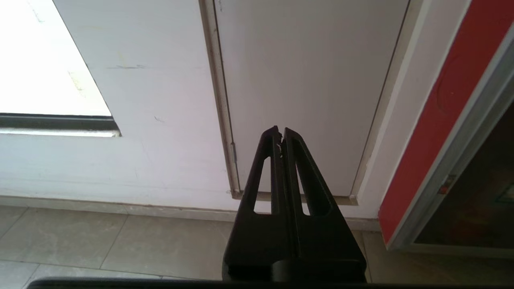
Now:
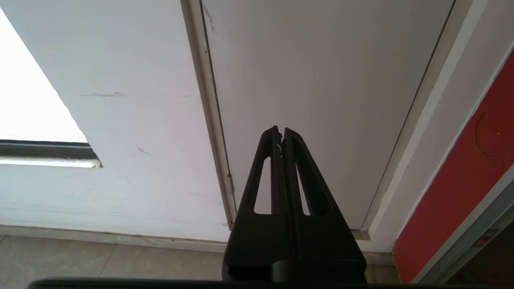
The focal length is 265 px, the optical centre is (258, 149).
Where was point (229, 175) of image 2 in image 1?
[232, 143]
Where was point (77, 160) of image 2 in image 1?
[98, 131]
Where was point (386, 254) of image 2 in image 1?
[373, 220]
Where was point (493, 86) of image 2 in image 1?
[449, 55]
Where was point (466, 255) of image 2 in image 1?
[434, 203]
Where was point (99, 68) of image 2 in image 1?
[125, 43]
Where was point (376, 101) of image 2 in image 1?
[357, 72]
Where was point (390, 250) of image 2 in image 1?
[376, 216]
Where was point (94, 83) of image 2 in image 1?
[120, 57]
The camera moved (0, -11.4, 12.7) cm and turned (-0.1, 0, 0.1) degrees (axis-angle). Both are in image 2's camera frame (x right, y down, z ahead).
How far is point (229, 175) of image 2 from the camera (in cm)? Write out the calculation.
Match in image 1: (232, 143)
Lens distortion: small
With the camera's turn undone = (232, 143) rotated by (0.1, 0, -0.1) degrees = (232, 143)
Parallax in y = 143 - 175 = -32 px
Pixels from centre = 143 - 149 = -6 px
Depth = (focal length * move down - pixels from centre * move ahead) / parallax = (265 * (-11.4) - (-6) * 12.7) / (-32) = (-3021 - (-76.2)) / (-32) = -2944.8 / (-32) = 92.0 cm
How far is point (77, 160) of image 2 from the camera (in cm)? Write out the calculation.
Match in image 1: (98, 131)
Lens distortion: small
With the camera's turn undone = (98, 131) rotated by (0.1, 0, -0.1) degrees = (98, 131)
Parallax in y = 131 - 160 = -29 px
Pixels from centre = 131 - 149 = -18 px
Depth = (focal length * move down - pixels from centre * move ahead) / parallax = (265 * (-11.4) - (-18) * 12.7) / (-29) = (-3021 - (-228.6)) / (-29) = -2792.4 / (-29) = 96.3 cm
